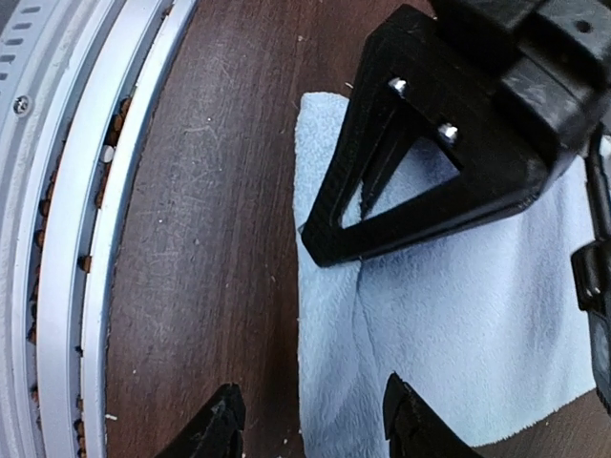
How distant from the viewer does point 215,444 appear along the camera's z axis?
0.207ft

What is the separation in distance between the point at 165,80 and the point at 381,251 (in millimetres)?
120

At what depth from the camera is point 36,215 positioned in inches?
4.64

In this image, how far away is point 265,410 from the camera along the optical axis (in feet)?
0.430

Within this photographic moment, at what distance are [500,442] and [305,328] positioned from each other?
16.0cm

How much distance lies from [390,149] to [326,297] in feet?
0.200

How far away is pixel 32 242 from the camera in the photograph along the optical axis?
0.118 meters

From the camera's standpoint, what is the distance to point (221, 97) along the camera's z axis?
0.132 metres

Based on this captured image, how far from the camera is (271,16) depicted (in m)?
0.137

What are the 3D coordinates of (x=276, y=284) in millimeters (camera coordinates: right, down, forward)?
(-14, 24, 134)

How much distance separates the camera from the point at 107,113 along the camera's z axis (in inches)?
4.89

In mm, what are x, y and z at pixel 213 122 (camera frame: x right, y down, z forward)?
(-42, -45, 132)

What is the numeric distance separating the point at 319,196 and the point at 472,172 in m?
0.055

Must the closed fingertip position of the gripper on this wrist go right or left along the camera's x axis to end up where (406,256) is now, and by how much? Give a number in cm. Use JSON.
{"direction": "right", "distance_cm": 3.9}

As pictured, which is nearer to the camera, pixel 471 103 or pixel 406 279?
pixel 471 103

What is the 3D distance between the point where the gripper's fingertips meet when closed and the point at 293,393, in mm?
47

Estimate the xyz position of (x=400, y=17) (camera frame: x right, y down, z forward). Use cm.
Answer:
(2.7, -6.3, 8.0)

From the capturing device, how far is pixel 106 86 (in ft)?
0.406

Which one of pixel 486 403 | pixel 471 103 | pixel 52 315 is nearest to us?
pixel 471 103

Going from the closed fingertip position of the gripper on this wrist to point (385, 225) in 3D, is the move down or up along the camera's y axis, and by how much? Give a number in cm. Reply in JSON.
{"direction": "up", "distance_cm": 5.5}

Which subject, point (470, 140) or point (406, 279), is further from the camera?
point (406, 279)

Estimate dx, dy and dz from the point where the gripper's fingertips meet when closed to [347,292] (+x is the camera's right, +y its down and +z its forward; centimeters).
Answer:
(1.3, -2.9, 3.1)

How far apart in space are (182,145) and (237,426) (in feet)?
0.364

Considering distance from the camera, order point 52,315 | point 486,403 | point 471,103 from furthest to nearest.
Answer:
point 486,403, point 52,315, point 471,103

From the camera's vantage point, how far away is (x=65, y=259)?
12.0 cm

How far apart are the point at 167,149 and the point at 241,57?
5.4 centimetres

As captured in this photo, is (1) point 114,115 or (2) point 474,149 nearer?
(2) point 474,149
